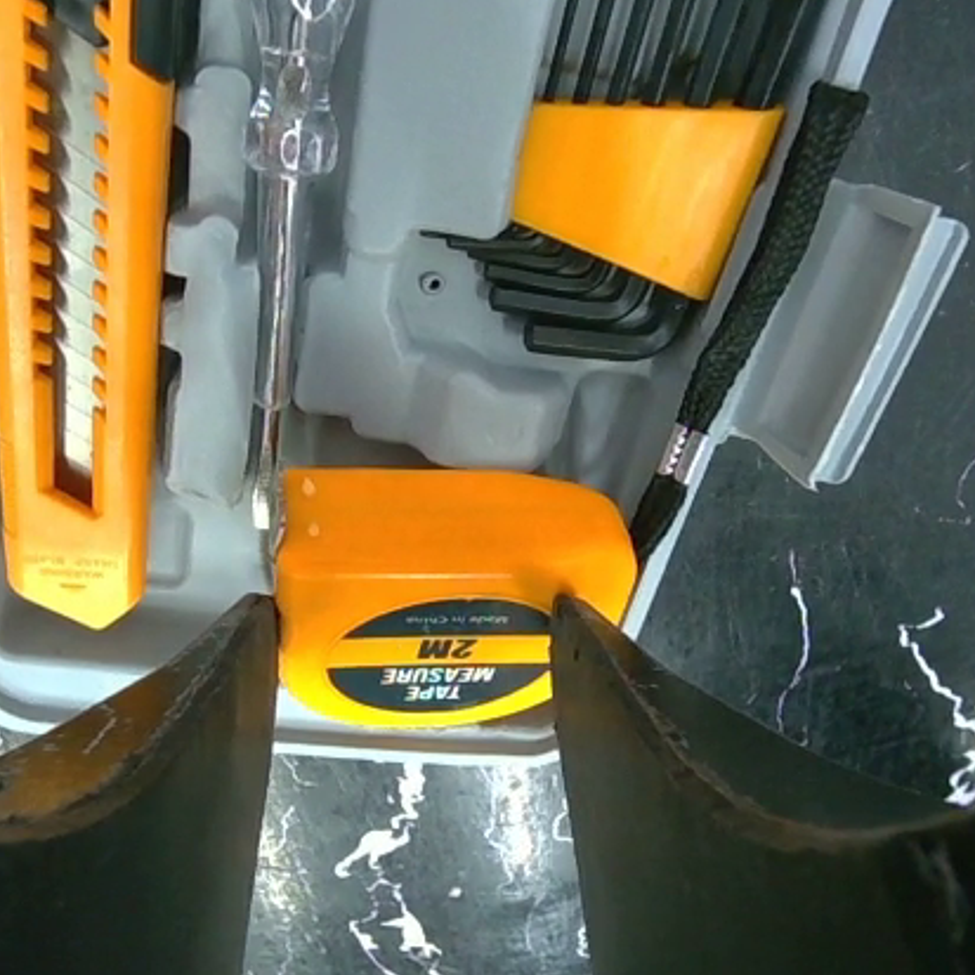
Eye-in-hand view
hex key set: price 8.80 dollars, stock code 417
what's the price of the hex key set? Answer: 8.80 dollars
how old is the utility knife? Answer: i can't tell its age from the photo.
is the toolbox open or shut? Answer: it's open, with the tools inside showing.
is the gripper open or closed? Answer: the gripper is open, with its two jaws apart.
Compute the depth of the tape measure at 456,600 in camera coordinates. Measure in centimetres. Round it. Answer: 15 centimeters.
